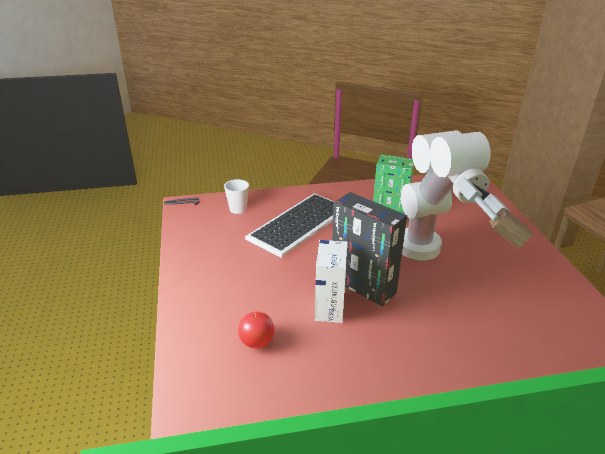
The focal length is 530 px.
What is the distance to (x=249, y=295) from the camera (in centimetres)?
126.9

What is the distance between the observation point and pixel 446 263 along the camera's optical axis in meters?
1.375

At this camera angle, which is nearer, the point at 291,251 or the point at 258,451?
the point at 258,451

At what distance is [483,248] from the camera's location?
1430mm

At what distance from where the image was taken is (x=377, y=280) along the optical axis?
1.211 metres

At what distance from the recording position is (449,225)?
4.993ft

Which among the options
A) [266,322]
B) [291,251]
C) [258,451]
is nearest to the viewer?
[258,451]

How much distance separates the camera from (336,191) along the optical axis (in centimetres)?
167.8

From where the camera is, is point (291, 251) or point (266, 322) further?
point (291, 251)

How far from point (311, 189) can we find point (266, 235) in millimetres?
305

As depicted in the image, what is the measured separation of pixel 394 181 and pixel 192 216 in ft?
1.926

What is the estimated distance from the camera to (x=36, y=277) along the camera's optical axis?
2.668m

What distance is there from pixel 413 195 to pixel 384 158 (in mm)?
223

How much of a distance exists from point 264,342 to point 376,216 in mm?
355

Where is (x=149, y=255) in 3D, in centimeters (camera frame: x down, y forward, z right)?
(15.0, 282.3, -80.6)

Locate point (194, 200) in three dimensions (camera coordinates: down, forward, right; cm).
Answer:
(-8.0, 161.5, -32.6)

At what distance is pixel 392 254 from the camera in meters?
1.169

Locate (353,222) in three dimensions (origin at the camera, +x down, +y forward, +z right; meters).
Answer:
(-0.010, 1.182, 0.113)

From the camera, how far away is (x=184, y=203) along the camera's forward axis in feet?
5.282

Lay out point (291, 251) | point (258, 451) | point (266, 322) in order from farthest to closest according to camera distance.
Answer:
point (291, 251)
point (266, 322)
point (258, 451)

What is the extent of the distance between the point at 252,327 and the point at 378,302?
31.9cm

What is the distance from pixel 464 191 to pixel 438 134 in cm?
20.7

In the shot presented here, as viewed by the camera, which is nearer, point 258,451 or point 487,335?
point 258,451
